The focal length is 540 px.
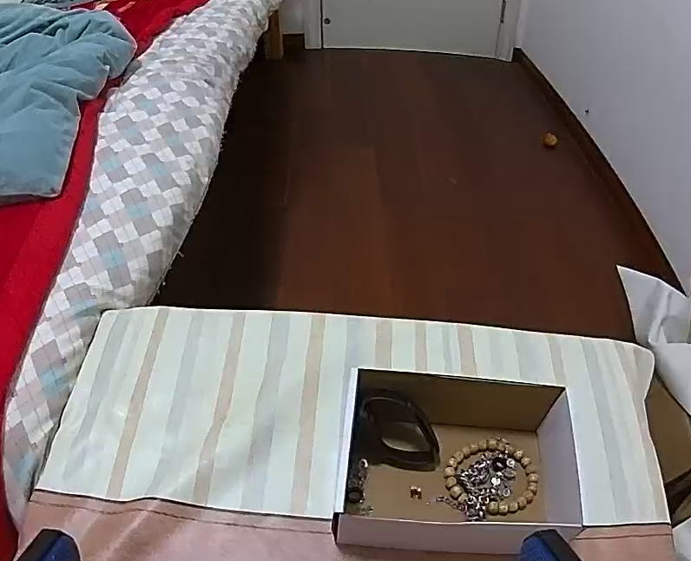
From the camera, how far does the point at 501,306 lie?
1.17 m

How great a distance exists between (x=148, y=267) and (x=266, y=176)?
3.051ft

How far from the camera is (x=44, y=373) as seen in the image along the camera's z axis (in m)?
0.44

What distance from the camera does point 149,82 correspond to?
860 millimetres

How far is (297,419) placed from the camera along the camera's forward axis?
0.45 metres

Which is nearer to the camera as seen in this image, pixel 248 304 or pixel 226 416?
pixel 226 416

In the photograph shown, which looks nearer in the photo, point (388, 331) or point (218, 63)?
point (388, 331)

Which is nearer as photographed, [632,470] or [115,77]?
[632,470]

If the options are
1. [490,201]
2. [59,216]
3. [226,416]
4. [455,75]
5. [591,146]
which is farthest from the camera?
[455,75]

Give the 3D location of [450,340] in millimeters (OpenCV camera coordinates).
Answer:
(104, 58, 518)

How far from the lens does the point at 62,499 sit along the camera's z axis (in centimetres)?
37.7

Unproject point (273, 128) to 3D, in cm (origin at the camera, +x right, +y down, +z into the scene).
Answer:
(-22.7, -50.3, 169.3)

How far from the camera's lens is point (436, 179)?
4.978ft

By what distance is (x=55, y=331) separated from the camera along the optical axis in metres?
0.47

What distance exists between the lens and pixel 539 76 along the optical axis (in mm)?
2035

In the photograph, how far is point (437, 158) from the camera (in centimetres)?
159.9

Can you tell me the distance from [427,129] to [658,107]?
2.518 ft

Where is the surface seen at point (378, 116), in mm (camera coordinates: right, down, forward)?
(121, -566, 1776)

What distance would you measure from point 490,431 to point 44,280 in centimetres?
47.3

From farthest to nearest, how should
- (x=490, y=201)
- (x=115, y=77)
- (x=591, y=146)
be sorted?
1. (x=591, y=146)
2. (x=490, y=201)
3. (x=115, y=77)

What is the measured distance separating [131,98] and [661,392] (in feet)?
3.38

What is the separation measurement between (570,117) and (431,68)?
650 millimetres

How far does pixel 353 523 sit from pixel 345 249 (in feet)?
3.21
